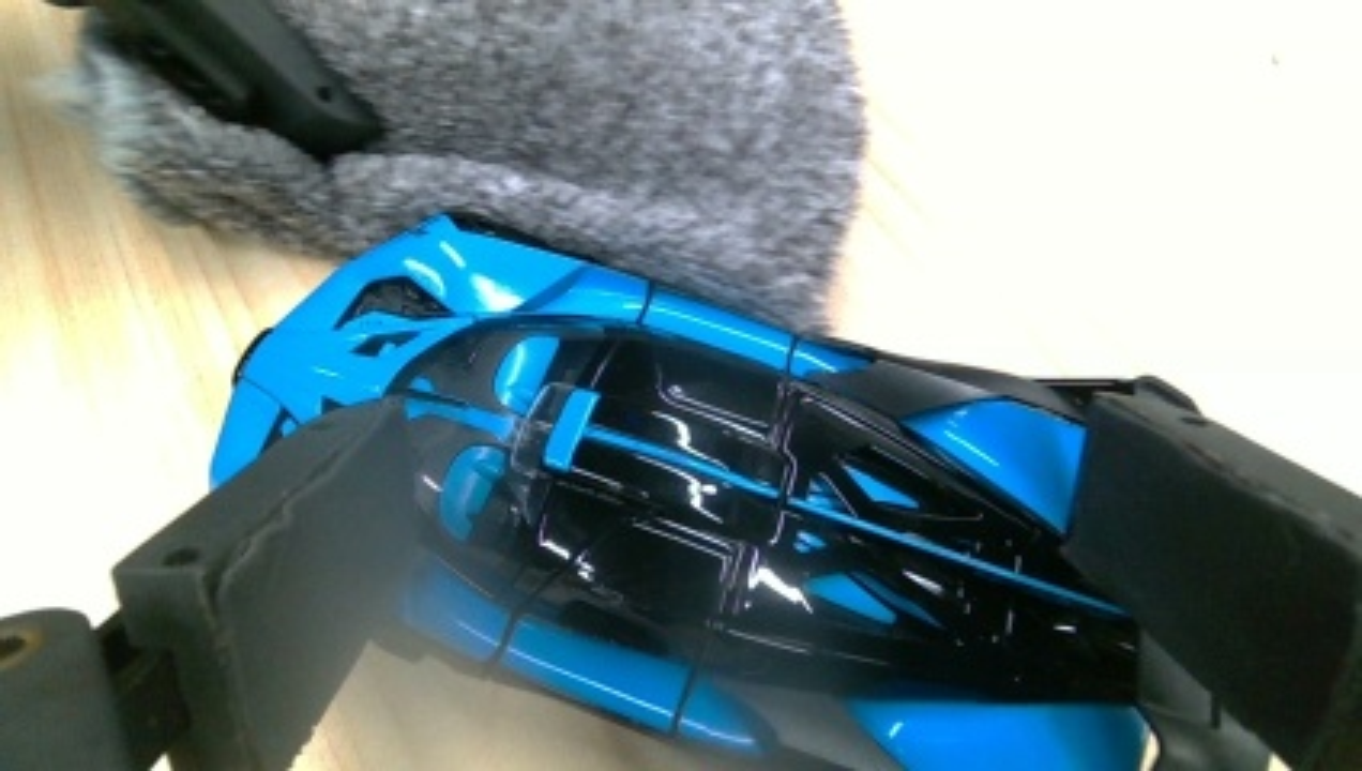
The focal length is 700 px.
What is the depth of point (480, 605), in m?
0.083
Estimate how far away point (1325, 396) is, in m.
0.132
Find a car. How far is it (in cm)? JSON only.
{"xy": [743, 505], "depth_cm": 8.8}
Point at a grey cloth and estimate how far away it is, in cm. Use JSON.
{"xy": [640, 126], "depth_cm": 12.2}
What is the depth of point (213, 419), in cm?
12.7
